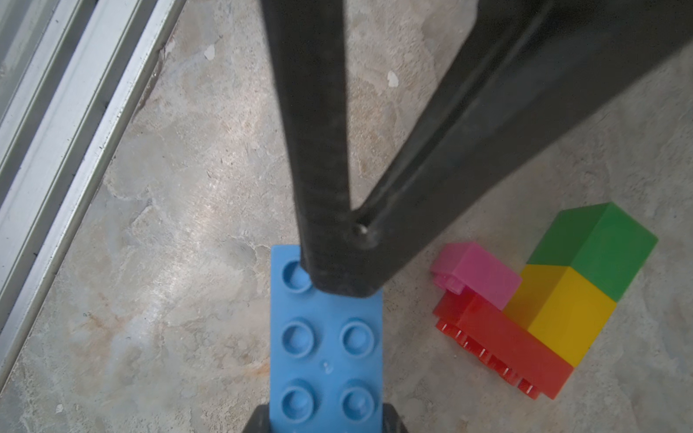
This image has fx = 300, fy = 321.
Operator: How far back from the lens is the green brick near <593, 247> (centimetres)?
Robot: ~16.0 centimetres
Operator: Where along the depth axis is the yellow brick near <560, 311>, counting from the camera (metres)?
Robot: ~0.155 metres
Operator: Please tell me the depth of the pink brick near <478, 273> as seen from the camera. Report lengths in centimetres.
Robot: ~16.0 centimetres
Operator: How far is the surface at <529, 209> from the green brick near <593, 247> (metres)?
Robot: ~0.046 metres
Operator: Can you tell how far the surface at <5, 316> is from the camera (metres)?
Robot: ~0.153 metres
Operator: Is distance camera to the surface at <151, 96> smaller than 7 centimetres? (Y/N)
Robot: N
